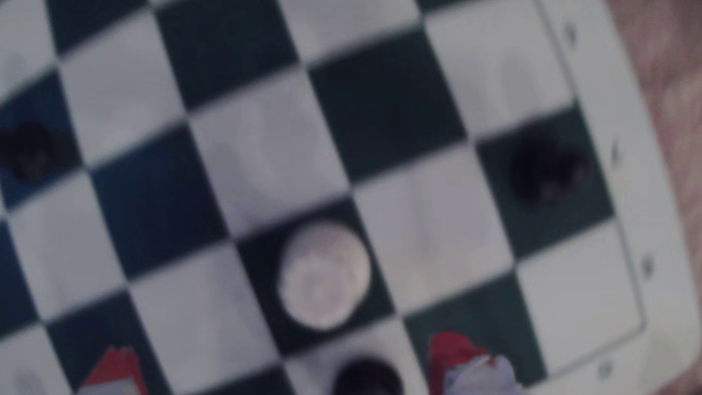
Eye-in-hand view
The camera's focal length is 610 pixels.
**How far does the camera sit from the spot at pixel x=428, y=283 in cm?**
It's roughly 17.1 cm from the lens.

**Give an estimate of the distance between the spot at pixel x=293, y=47 and the spot at pixel x=25, y=351. In cm, please.**
Just about 13.3 cm.

**How far is the spot at pixel x=123, y=120 from where the picture was taken in cm?**
Maybe 16.7 cm.

